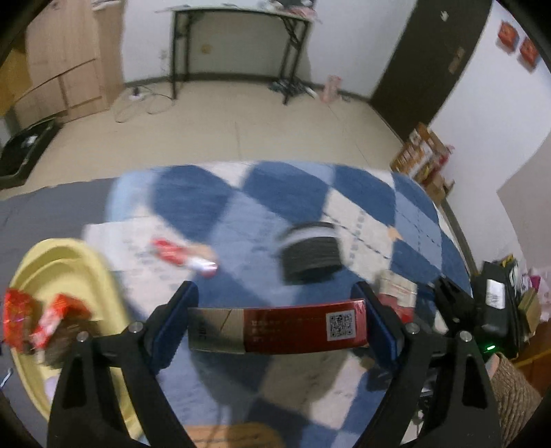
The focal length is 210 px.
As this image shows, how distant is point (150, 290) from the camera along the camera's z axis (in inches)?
8.39

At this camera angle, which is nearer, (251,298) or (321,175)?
(251,298)

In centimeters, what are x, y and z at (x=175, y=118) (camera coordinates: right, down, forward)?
(-61.9, -69.4, 111.3)

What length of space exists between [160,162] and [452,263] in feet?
3.880

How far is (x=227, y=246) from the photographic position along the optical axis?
258 mm

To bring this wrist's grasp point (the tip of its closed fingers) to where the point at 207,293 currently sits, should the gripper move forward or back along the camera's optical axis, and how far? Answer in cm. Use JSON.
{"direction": "forward", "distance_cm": 9.9}

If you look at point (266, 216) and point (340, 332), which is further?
point (266, 216)

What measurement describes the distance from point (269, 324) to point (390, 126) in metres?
2.287

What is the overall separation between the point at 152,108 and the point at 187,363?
61.37 inches

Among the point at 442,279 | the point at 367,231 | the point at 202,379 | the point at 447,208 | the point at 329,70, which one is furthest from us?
the point at 329,70

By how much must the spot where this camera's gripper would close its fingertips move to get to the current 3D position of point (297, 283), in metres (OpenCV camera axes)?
(0.029, 0.034, 0.124)

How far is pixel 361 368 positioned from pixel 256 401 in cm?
13.9

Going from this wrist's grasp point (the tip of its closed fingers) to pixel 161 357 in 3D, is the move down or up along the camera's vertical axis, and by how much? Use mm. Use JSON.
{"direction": "down", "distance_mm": 20}

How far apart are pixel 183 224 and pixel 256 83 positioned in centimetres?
184.1

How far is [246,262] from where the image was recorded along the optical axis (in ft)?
0.833

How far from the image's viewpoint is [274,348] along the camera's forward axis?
8.7cm

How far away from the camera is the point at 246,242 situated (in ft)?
0.871

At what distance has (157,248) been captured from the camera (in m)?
0.234

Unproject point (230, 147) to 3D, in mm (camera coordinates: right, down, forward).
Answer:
(-229, -430, 1066)

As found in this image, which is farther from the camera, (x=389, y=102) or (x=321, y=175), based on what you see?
(x=389, y=102)

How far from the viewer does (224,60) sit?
1.377 m

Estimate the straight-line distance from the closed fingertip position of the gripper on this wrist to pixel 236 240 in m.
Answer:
0.142

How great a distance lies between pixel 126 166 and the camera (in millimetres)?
859

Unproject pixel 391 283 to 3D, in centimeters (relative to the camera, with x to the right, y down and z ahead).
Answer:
(14.1, 6.6, 21.8)

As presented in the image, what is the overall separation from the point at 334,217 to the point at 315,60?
6.466ft

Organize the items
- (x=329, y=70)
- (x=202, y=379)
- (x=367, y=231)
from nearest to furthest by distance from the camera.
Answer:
(x=202, y=379)
(x=367, y=231)
(x=329, y=70)

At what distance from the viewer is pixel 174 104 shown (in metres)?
1.190
